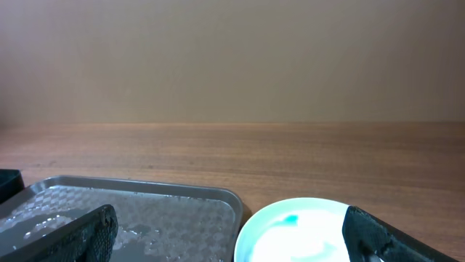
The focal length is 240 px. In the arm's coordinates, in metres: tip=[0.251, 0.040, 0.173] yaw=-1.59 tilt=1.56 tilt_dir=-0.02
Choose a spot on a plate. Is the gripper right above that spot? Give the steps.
Plate: at (305, 233)
Going straight down, the gripper lands: below the image
Error right in the image: about 0.078 m
Error up in the image: about 0.142 m
Image right, in the arm's axes = (cos(yaw), sin(yaw)) = (cos(-1.59), sin(-1.59)) = (-0.019, -1.000)
Image up, in the arm's axes = (-sin(yaw), cos(yaw)) = (1.000, -0.019)
Move = error right * image right + error up * image up = 0.078 * (-0.019, -1.000) + 0.142 * (1.000, -0.019) = (0.141, -0.081) m
Goal = tip + move = (0.251, 0.040) + (0.141, -0.081) = (0.392, -0.041) m
Distance to move = sqrt(0.141^2 + (-0.081)^2) = 0.163 m
Lined up (within 0.02 m)? 0.163 >= 0.02, so no
